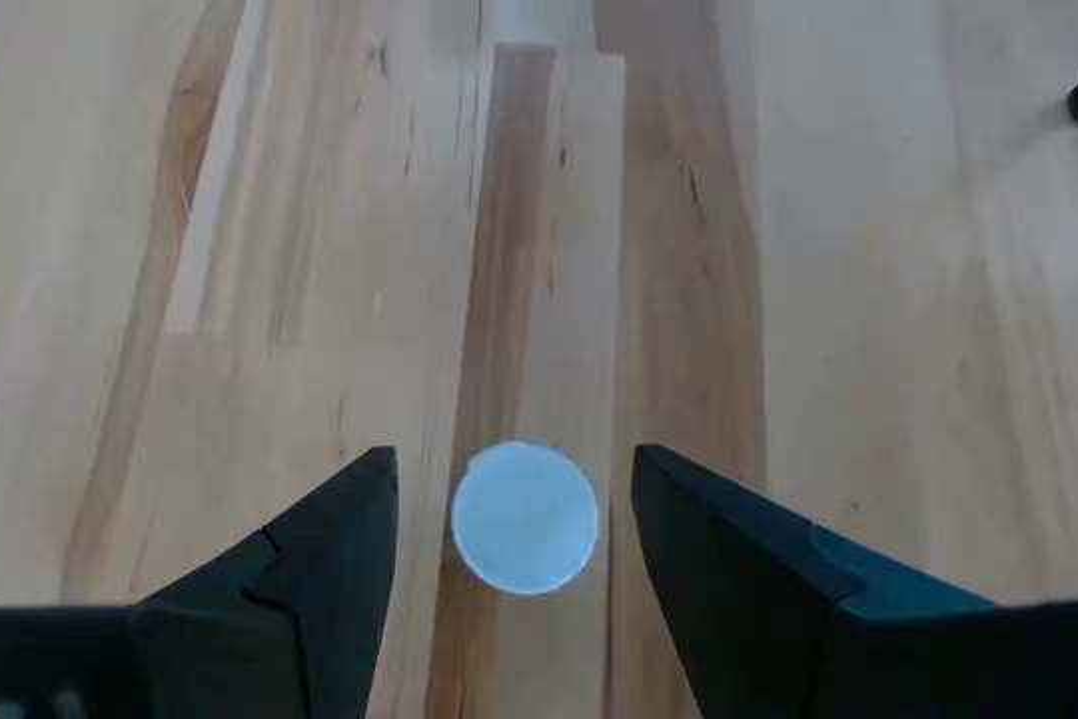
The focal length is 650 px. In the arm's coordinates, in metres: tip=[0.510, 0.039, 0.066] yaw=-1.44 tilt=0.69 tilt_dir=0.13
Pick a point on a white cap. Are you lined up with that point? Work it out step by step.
White cap: at (524, 506)
Going straight down, the gripper lands at: (523, 478)
Gap right in the image ~ 0.000 m
Gap up in the image ~ -0.005 m
Image right, in the arm's axes = (cos(yaw), sin(yaw)) = (cos(-1.44), sin(-1.44)) = (0.130, -0.991)
Image up, in the arm's axes = (-sin(yaw), cos(yaw)) = (0.991, 0.130)
Move = gap right * image right + gap up * image up = 0.000 * (0.130, -0.991) + (-0.005) * (0.991, 0.130) = (-0.005, -0.001) m
New position = tip + move = (0.510, 0.039) + (-0.005, -0.001) = (0.505, 0.038) m
Length of the move = sqrt((-0.005)**2 + (-0.001)**2) = 0.005 m
Lined up (within 0.02 m)? 0.005 < 0.02, so yes
